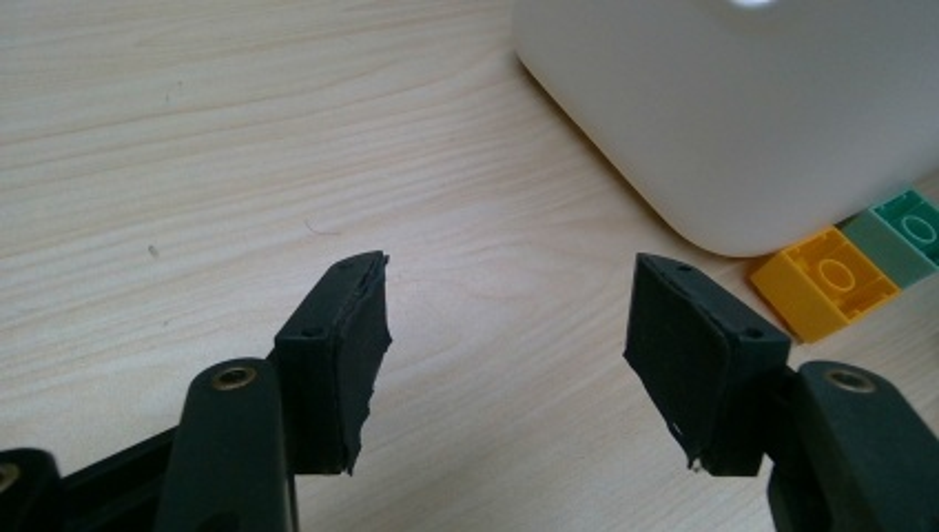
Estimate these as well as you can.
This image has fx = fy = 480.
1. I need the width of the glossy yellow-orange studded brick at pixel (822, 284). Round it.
around 4 cm
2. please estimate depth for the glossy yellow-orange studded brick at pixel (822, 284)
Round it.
around 17 cm
